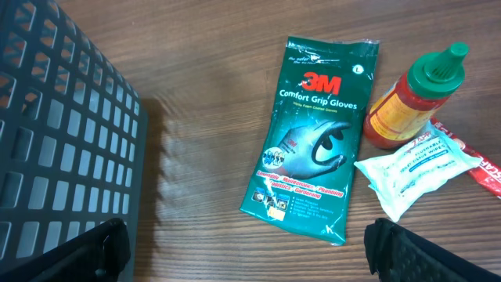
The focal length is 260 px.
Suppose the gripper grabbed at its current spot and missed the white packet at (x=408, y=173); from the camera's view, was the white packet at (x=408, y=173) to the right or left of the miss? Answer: right
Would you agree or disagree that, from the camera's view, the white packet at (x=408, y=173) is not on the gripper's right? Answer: disagree
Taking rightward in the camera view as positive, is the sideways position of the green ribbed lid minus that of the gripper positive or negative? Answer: positive
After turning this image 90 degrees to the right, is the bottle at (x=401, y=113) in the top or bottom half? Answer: bottom
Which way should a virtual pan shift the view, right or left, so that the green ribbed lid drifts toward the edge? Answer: left
